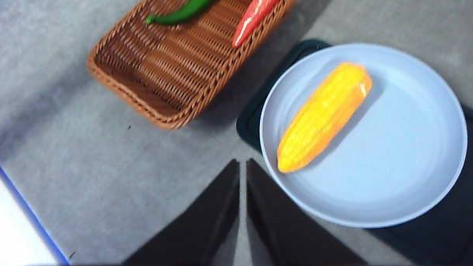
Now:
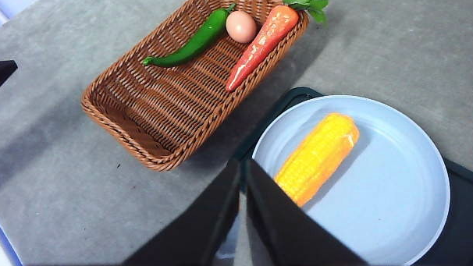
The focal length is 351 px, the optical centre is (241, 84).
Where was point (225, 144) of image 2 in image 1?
[234, 101]
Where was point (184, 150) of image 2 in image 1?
[193, 108]
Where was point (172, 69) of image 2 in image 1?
[176, 27]
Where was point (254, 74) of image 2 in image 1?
[261, 27]
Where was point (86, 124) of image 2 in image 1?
[94, 88]
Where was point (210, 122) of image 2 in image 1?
[217, 80]
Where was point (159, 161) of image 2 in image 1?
[168, 119]
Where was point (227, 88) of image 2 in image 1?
[234, 44]
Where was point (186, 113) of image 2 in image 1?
[193, 72]
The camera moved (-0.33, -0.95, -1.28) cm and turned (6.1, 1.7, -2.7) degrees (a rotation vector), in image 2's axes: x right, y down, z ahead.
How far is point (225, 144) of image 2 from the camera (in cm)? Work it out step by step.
Match in image 1: (234, 101)
Lens distortion: small
With the camera's turn undone = (234, 101) rotated by (-6.1, -1.7, 2.7) degrees = (222, 138)
Parallax in y = 138 - 144 = -6 px, too small to triangulate
Depth ≈ 45.3 cm
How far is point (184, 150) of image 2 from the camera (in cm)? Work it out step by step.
Match in image 1: (193, 108)
Lens distortion: small
With the camera's turn undone = (193, 108) rotated by (-6.1, -1.7, 2.7) degrees = (180, 144)
Parallax in y = 144 - 150 = -6 px, too small to triangulate
Depth ≈ 38.9 cm
